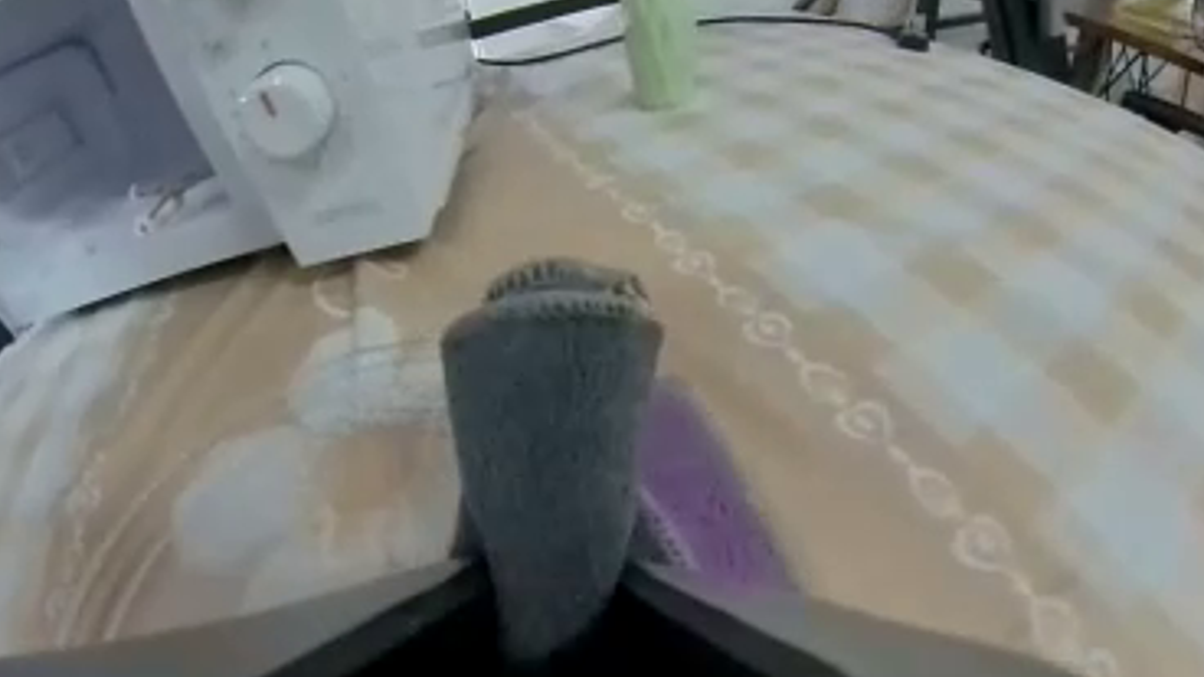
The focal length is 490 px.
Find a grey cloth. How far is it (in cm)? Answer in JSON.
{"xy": [554, 364], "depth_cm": 8.2}
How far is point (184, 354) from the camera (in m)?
0.239
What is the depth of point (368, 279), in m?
0.247
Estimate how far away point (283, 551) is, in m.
0.140
